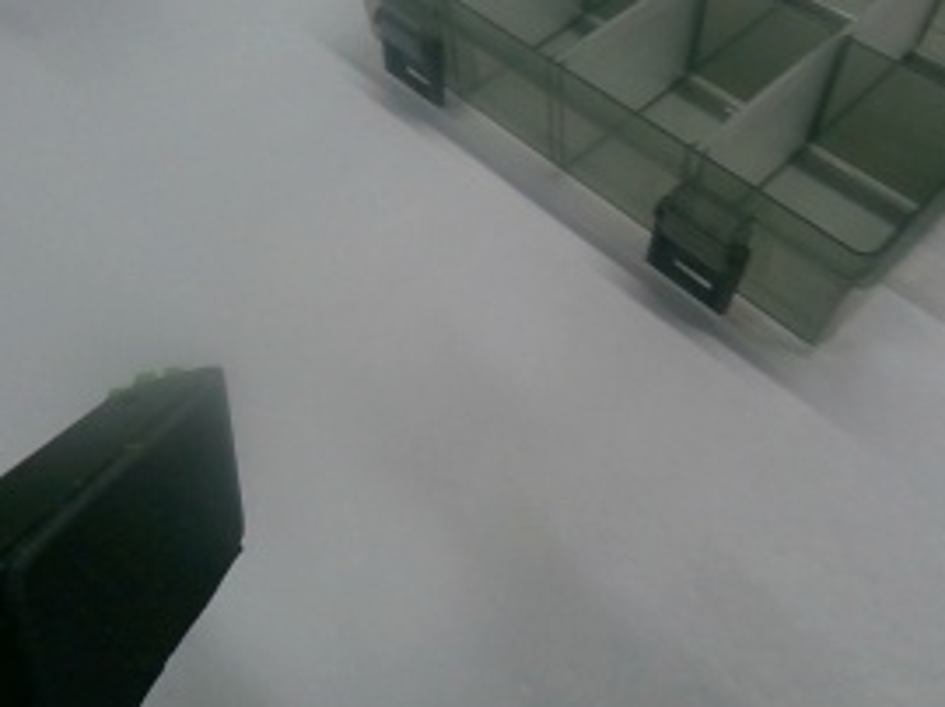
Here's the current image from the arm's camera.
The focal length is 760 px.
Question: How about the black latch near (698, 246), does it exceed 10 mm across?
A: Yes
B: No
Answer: A

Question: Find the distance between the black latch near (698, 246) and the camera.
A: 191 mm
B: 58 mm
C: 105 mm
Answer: A

